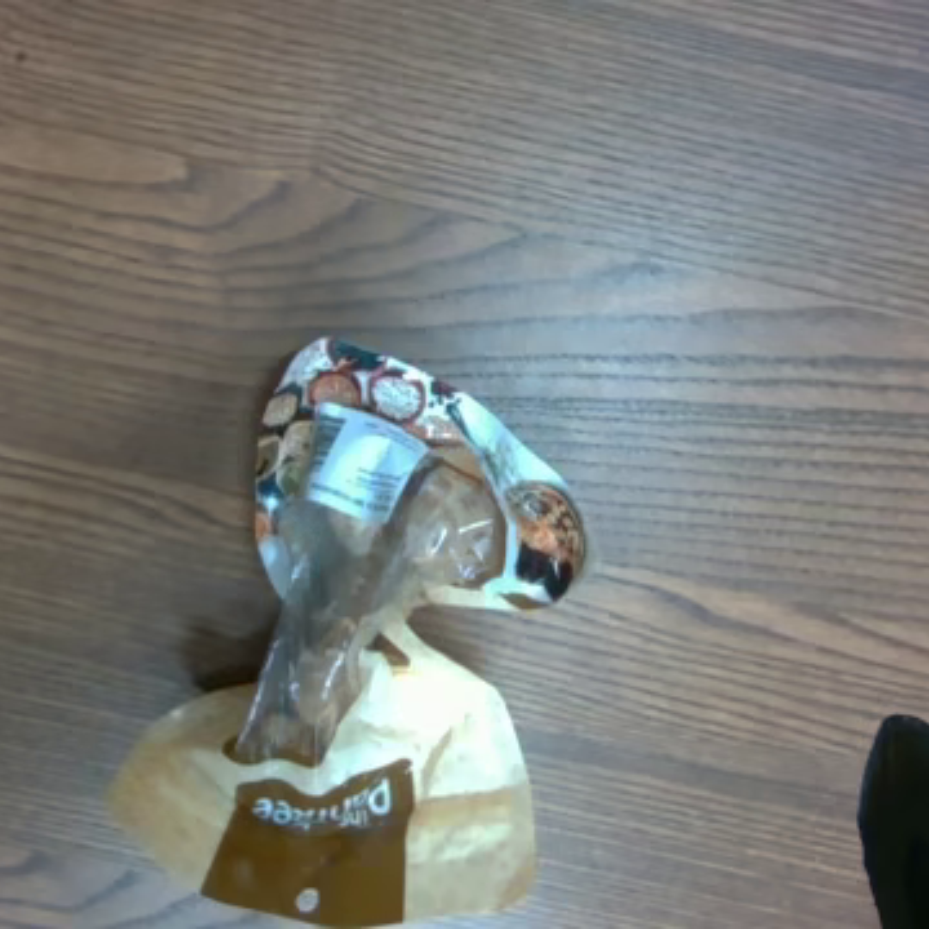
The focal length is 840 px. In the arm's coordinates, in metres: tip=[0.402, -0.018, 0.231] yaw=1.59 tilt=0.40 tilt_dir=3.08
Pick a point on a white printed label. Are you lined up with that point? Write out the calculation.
White printed label: pixel (365, 460)
Spot straight below the gripper: (385, 535)
Gap right in the picture: about -0.007 m
Gap up in the picture: about 0.024 m
Picture right, in the arm's axes = (cos(yaw), sin(yaw)) = (cos(1.59), sin(1.59)) = (-0.019, 1.000)
Picture up, in the arm's axes = (-sin(yaw), cos(yaw)) = (-1.000, -0.019)
Move = gap right * picture right + gap up * picture up = -0.007 * (-0.019, 1.000) + 0.024 * (-1.000, -0.019) = (-0.024, -0.007) m
New position = tip + move = (0.402, -0.018) + (-0.024, -0.007) = (0.378, -0.025) m
Length of the move = sqrt((-0.024)^2 + (-0.007)^2) = 0.025 m
Lined up (within 0.02 m)? 0.025 >= 0.02, so no
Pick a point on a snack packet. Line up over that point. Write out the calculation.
Snack packet: pixel (318, 790)
Spot straight below the gripper: (385, 535)
Gap right in the picture: about -0.023 m
Gap up in the picture: about -0.090 m
Picture right, in the arm's axes = (cos(yaw), sin(yaw)) = (cos(1.59), sin(1.59)) = (-0.019, 1.000)
Picture up, in the arm's axes = (-sin(yaw), cos(yaw)) = (-1.000, -0.019)
Move = gap right * picture right + gap up * picture up = -0.023 * (-0.019, 1.000) + (-0.090) * (-1.000, -0.019) = (0.090, -0.021) m
New position = tip + move = (0.402, -0.018) + (0.090, -0.021) = (0.492, -0.039) m
Length of the move = sqrt(0.090^2 + (-0.021)^2) = 0.092 m
Lined up already (within 0.02 m)? 0.092 >= 0.02, so no
